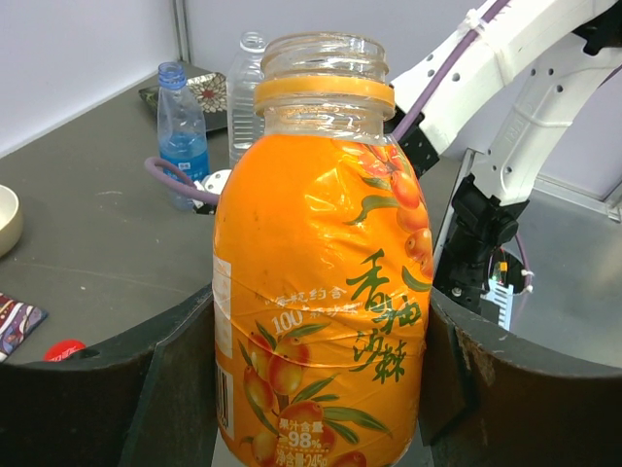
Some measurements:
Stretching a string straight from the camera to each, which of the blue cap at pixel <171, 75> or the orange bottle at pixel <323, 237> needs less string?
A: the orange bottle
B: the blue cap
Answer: A
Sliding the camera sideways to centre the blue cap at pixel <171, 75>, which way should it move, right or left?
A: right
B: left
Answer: B
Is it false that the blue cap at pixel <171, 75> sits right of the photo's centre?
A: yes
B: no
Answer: A
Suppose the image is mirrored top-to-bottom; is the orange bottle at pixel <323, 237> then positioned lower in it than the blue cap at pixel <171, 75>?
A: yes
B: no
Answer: B
